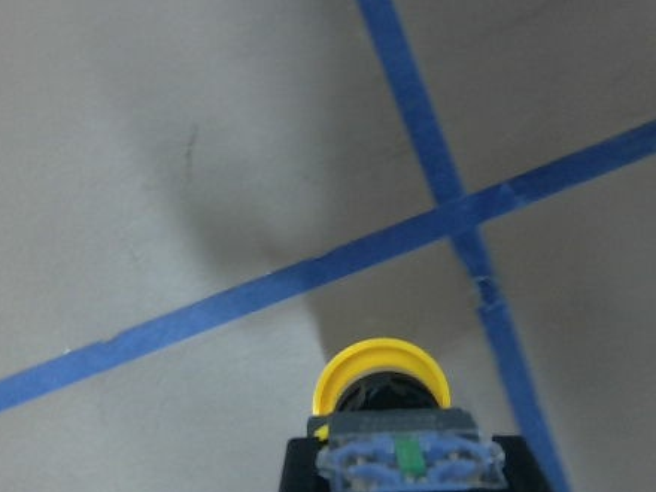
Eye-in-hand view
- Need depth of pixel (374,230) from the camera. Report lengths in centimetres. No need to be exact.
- 22cm.
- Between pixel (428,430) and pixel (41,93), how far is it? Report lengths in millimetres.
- 150mm.
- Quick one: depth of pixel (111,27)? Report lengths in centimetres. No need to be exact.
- 21cm.
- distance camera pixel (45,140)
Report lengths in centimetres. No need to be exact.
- 21cm.
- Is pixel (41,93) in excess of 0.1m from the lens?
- Yes.
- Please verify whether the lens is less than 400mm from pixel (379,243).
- Yes.
